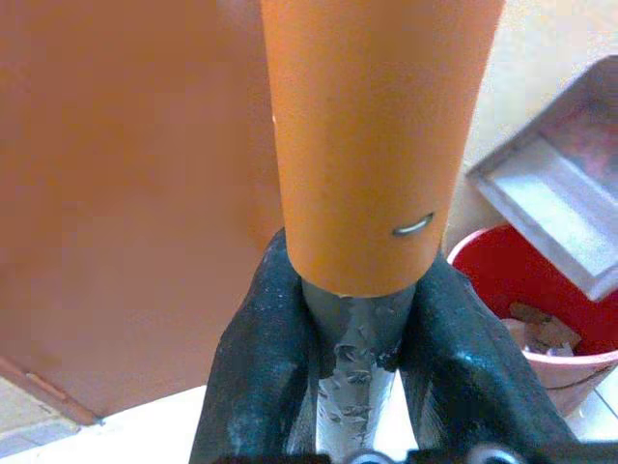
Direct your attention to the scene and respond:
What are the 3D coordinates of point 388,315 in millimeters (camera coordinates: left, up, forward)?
(-13, -14, 66)

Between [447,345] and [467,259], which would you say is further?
[467,259]

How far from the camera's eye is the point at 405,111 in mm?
53

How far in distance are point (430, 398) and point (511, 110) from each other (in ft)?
2.15

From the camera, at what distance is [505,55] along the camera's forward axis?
54.8 centimetres

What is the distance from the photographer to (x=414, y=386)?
0.227ft

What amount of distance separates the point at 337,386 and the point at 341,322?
2.2 cm

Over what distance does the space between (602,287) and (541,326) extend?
161 millimetres

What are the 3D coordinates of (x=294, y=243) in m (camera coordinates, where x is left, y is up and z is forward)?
(0.003, -0.002, 0.062)

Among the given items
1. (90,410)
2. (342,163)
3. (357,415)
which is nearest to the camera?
(342,163)

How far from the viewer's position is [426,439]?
0.06 meters

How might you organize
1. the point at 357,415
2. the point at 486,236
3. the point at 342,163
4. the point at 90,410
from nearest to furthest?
the point at 342,163
the point at 357,415
the point at 486,236
the point at 90,410

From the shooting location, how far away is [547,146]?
673mm

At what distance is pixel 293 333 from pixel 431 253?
25mm

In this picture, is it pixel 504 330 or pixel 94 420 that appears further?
pixel 94 420

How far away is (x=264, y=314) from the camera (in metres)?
0.07

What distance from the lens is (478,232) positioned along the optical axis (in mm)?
652

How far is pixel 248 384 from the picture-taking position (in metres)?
0.06

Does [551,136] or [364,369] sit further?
[551,136]

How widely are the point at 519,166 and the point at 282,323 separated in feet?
2.41

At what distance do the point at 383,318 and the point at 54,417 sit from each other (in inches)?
40.00

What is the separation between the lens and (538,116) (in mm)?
628

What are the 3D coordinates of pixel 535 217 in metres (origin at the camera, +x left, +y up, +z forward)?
(-0.365, 0.022, 0.645)
